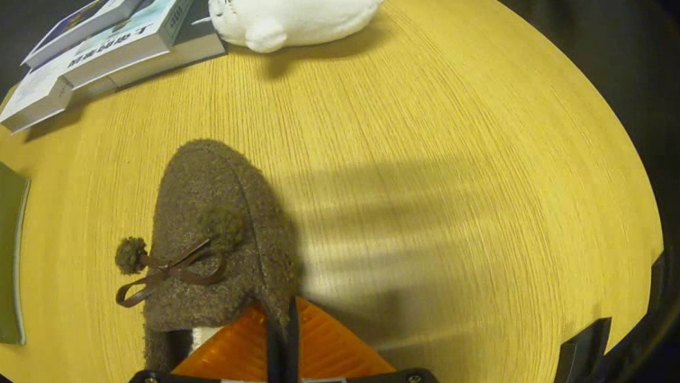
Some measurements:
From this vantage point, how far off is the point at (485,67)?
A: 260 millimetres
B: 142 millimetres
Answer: A
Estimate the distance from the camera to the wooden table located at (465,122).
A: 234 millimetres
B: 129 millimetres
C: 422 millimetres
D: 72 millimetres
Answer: A
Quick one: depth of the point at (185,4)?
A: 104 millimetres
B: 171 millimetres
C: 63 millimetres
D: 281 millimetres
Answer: D
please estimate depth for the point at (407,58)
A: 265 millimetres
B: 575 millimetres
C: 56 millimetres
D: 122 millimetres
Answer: A
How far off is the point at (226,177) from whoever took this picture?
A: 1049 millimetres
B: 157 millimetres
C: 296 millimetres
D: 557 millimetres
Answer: B
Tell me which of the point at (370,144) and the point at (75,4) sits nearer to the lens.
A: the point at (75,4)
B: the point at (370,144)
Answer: B
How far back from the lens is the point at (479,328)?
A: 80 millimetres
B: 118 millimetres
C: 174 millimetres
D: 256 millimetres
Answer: C
